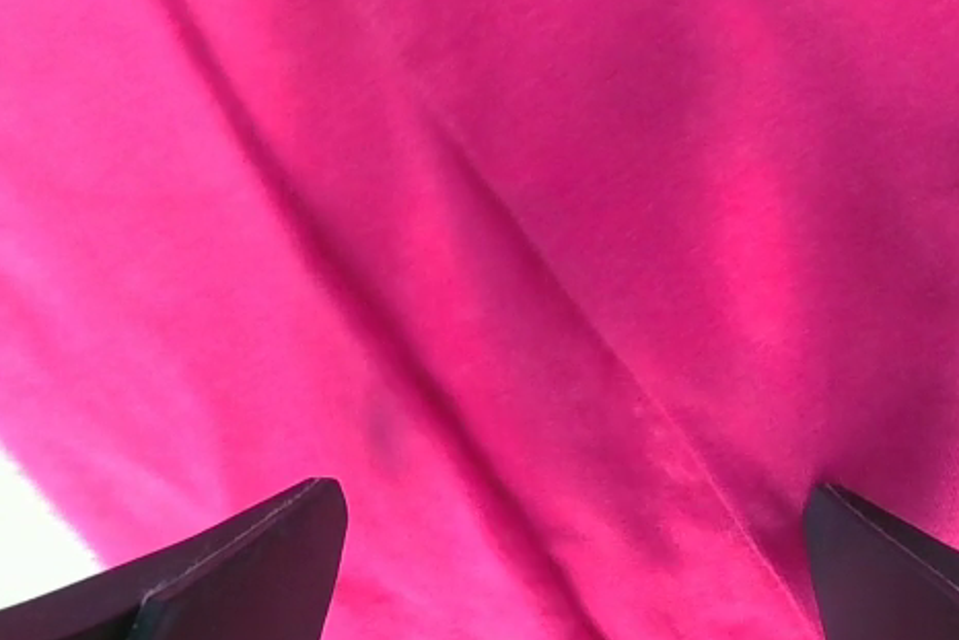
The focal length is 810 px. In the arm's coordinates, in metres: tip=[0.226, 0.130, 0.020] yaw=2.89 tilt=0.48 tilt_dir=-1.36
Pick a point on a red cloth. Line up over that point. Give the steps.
Red cloth: pixel (583, 235)
Going straight down, the gripper lands at: (577, 485)
Error right in the image ≈ 0.001 m
Error up in the image ≈ 0.049 m
Image right, in the arm's axes = (cos(yaw), sin(yaw)) = (cos(2.89), sin(2.89)) = (-0.969, 0.249)
Image up, in the arm's axes = (-sin(yaw), cos(yaw)) = (-0.249, -0.969)
Move = error right × image right + error up × image up = 0.001 × (-0.969, 0.249) + 0.049 × (-0.249, -0.969) = (-0.013, -0.047) m
New position = tip + move = (0.226, 0.130) + (-0.013, -0.047) = (0.213, 0.083) m
Distance to move = √((-0.013)² + (-0.047)²) = 0.049 m
Lined up already (within 0.02 m)? 0.049 ≥ 0.02, so no
